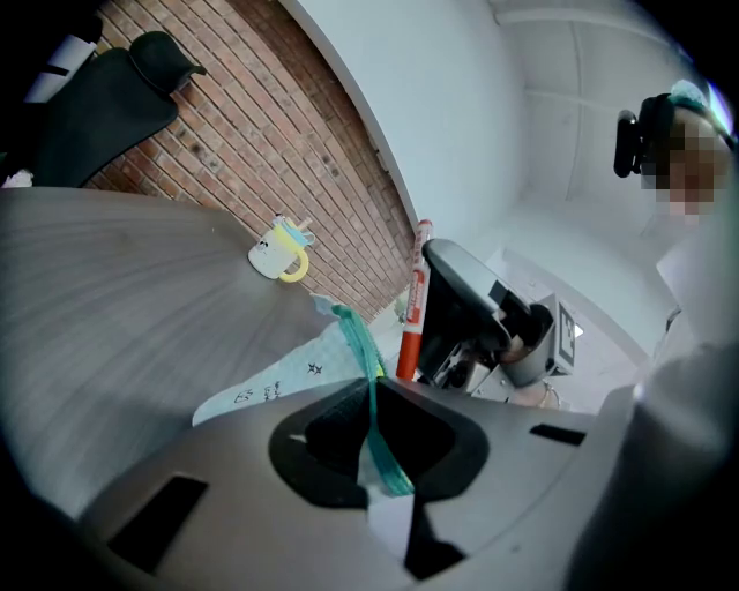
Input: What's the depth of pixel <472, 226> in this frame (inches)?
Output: 51.5 in
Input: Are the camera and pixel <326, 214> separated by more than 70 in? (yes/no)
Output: no
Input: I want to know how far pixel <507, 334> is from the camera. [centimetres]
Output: 11.7 cm
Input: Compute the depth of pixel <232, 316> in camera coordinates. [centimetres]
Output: 25.5 cm
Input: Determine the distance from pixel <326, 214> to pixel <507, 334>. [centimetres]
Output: 86.8 cm
